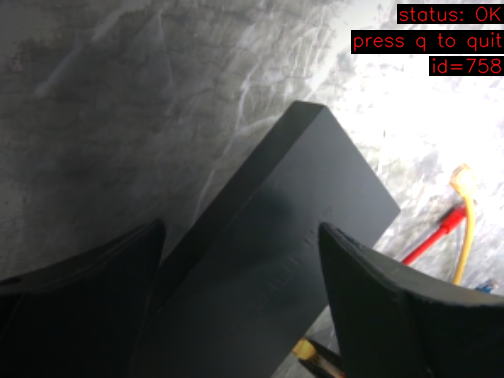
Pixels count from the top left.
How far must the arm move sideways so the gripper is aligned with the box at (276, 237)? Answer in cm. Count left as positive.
-1.9
